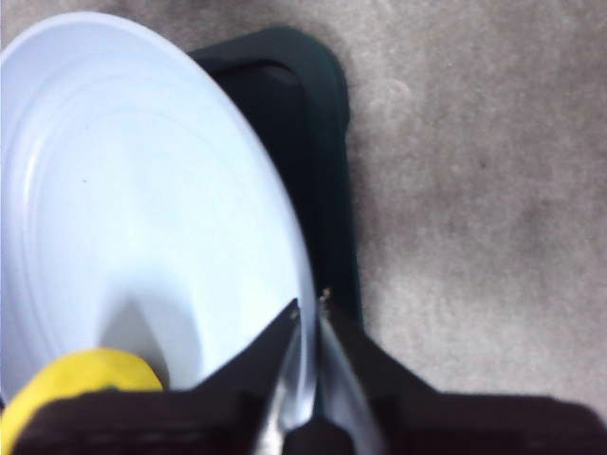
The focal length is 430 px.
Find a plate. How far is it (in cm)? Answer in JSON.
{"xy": [153, 242], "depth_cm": 17.7}
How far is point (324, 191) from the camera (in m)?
0.145
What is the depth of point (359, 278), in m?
0.152
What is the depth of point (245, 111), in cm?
15.6
